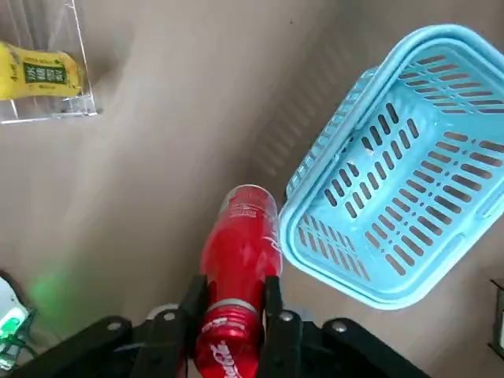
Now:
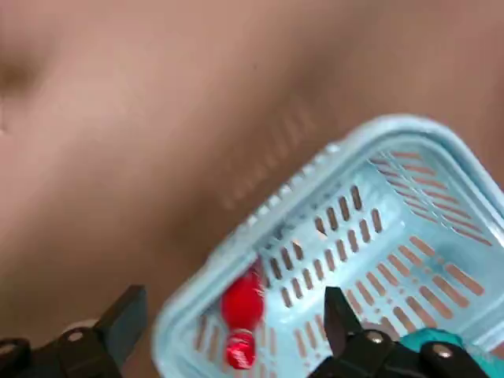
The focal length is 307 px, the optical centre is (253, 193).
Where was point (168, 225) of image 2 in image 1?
[245, 170]
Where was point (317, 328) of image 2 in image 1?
[384, 225]
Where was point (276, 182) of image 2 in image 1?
[325, 115]
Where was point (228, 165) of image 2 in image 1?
[284, 110]
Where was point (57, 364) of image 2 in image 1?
on the gripper
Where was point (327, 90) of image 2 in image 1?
[353, 27]
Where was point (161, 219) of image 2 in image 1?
[238, 166]
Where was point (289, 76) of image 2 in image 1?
[320, 23]
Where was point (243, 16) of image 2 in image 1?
out of view
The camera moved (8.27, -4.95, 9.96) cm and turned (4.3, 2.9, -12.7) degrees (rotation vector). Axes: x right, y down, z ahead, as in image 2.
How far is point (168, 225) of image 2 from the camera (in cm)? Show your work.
Same point in image 1: (245, 170)
Lens distortion: small
With the camera's turn undone = (245, 170) rotated by (-4.3, -2.9, 12.7) degrees = (232, 190)
Shift in x = 232 - 168 = 64 px
Pixels from centre = 232 - 253 = -21 px
Depth = (focal length · move right - pixels from centre · move ahead) / shift = (307 · 8.27 - (-21) · 9.96) / 64 = (2538.89 - (-209.16)) / 64 = 2748.05 / 64 = 42.9 cm
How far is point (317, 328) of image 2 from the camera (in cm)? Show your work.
Same point in image 1: (384, 225)
Lens distortion: small
With the camera's turn undone = (384, 225) rotated by (-4.3, -2.9, 12.7) degrees = (355, 274)
Shift in y = 274 - 328 = -54 px
Pixels from centre = 274 - 193 = 81 px
Depth = (focal length · move down - pixels from centre · move ahead) / shift = (307 · (-4.95) - 81 · 9.96) / (-54) = (-1519.65 - 806.76) / (-54) = -2326.41 / (-54) = 43.1 cm
